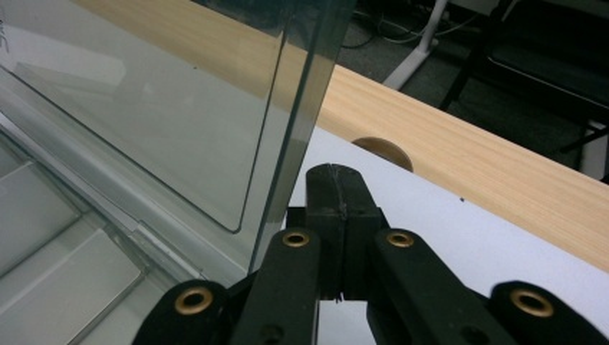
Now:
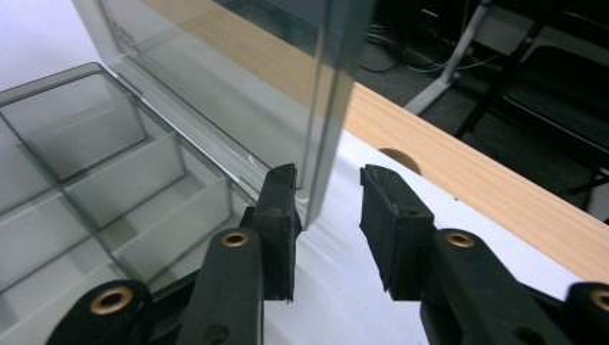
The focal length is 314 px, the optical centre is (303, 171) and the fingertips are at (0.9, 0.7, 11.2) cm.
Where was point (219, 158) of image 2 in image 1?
[110, 193]
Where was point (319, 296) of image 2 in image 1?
out of view
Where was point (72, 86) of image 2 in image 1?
out of view
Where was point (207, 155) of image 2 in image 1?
[84, 192]
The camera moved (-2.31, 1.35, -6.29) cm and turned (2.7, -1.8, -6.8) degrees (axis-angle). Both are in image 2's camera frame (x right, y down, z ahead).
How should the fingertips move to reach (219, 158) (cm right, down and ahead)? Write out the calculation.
Same point in image 1: (110, 193)
Lens distortion: small
With the camera's turn undone = (110, 193) rotated by (-2.7, 1.8, 6.8) degrees = (121, 185)
Shift in x = 121 - 219 = -98 px
Pixels from centre = 121 - 303 = -182 px
Depth = (focal length * move right - pixels from centre * move ahead) / shift = (314 * (-2.31) - (-182) * (-6.29)) / (-98) = (-725.34 - 1144.78) / (-98) = -1870.12 / (-98) = 19.1 cm
Right of the camera = (x - centre x) * depth / focal length = (219 - 303) * 19.1 / 314 = -5.1 cm
Down from the camera = (y - centre y) * depth / focal length = (158 - 171) * 19.1 / 314 = -0.8 cm
From the fingertips = (right, down, depth) - fingertips = (-5.1, -0.8, 19.1) - (0.9, 0.7, 11.2) = (-6.0, -1.5, 7.9) cm
Between the fingers? no
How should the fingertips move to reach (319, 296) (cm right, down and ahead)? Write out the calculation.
Same point in image 1: out of view, so can't triangulate
Depth by eye ~ 18.0 cm
Right of the camera = (x - centre x) * depth / focal length = (319 - 303) * 18.0 / 314 = 0.9 cm
Down from the camera = (y - centre y) * depth / focal length = (296 - 171) * 18.0 / 314 = 7.2 cm
From the fingertips = (right, down, depth) - fingertips = (0.9, 7.2, 18.0) - (0.9, 0.7, 11.2) = (0.0, 6.5, 6.8) cm
Between the fingers? no
